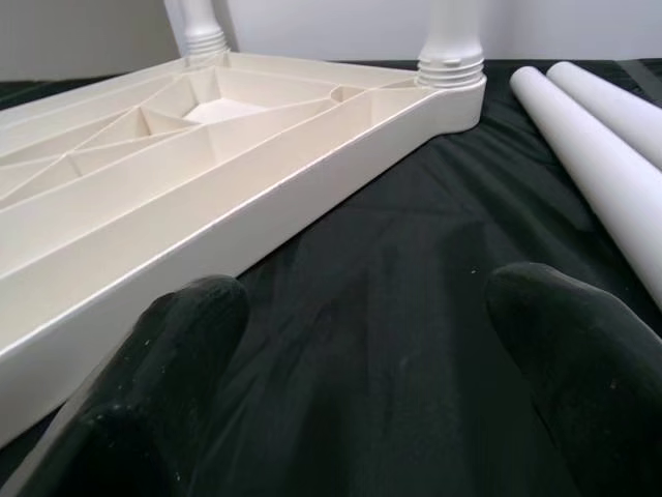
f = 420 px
At what distance from the camera does the surface at column 333, row 360 appear in cm? No need to be exact. Answer in JSON. Answer: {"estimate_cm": 17}
Camera-to-surface at column 595, row 177 range in cm? No need to be exact. Answer in JSON. Answer: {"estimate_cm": 22}
Looking at this photo, is the surface at column 309, row 332 or the surface at column 180, row 342 farther from where the picture was taken? Answer in JSON. Answer: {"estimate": "surface at column 309, row 332"}
delta depth the surface at column 244, row 203 vs the surface at column 161, row 396 in cm? No need to be exact. Answer in JSON. Answer: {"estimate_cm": 13}
The surface at column 505, row 253 — depth in cm? No need to be exact. Answer in JSON. Answer: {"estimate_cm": 21}
